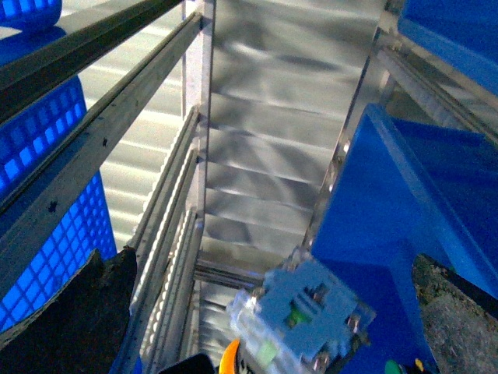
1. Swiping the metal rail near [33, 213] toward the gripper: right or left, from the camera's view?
Right.
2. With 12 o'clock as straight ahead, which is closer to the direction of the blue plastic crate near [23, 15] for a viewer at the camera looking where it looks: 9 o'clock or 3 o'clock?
9 o'clock.
